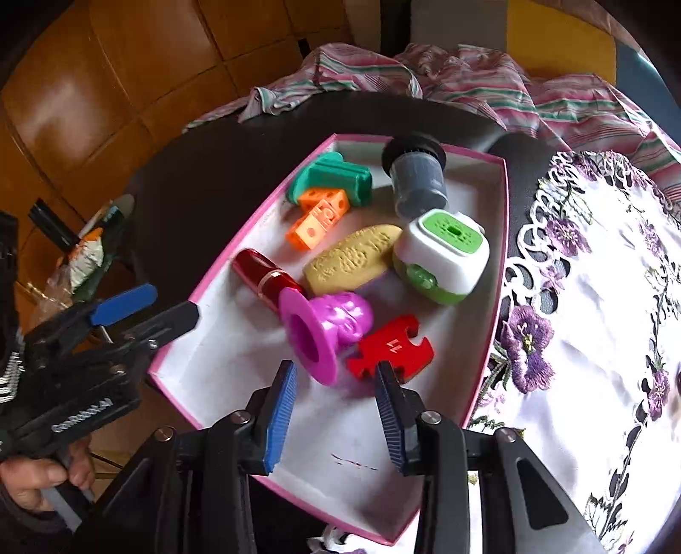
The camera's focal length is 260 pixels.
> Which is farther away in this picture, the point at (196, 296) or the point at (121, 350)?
The farther one is the point at (196, 296).
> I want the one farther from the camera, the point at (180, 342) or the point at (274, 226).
The point at (274, 226) is deeper.
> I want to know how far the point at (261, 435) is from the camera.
Looks like 0.070 metres.
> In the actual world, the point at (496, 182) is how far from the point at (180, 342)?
Roughly 0.301 metres.
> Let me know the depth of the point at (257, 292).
About 0.176 metres from the camera.
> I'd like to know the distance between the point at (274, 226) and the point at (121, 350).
Estimated: 0.170 metres.
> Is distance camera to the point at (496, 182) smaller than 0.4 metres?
yes
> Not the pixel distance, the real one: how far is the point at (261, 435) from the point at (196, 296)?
I'd say 0.140 metres.
